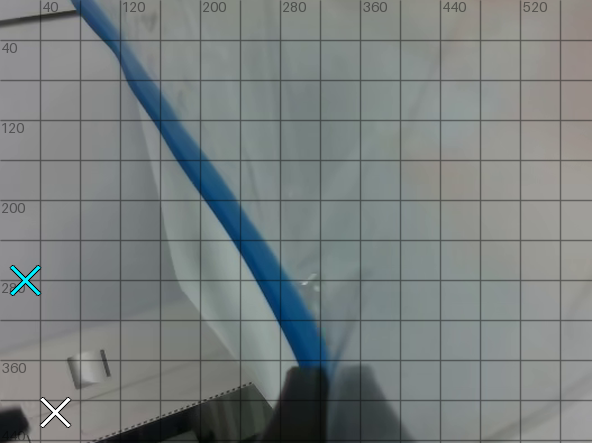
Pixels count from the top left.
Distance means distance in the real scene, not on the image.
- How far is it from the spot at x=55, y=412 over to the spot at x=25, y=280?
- 57.7 centimetres.
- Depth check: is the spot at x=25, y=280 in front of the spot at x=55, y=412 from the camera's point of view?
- Yes.
